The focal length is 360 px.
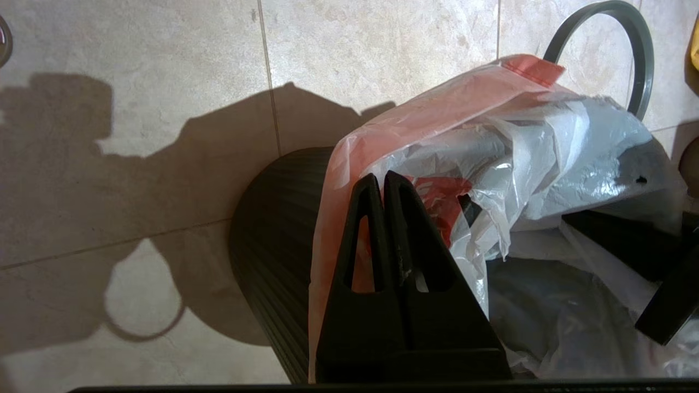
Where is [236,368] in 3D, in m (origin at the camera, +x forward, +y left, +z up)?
(0.420, 0.134, -0.199)

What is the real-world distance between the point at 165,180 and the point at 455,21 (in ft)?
1.222

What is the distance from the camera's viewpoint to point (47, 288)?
0.341 metres

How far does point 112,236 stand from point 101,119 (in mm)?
113

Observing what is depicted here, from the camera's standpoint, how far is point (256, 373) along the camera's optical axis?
1.415 feet

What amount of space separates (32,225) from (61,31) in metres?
0.176

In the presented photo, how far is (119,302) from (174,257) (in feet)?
0.241

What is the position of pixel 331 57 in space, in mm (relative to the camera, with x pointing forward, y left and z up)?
(376, 20, 154)

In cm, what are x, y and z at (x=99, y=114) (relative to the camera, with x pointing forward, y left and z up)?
(31.6, 22.5, 7.8)

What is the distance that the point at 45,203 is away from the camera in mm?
324

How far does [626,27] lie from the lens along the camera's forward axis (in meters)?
0.544

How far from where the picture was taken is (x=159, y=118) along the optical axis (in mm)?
331

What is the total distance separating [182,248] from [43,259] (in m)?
0.123

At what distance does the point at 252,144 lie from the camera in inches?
14.44

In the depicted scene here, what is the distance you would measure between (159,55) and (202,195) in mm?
135

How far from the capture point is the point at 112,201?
1.108 feet

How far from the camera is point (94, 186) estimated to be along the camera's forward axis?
33.0 centimetres

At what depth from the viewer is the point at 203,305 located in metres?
0.388
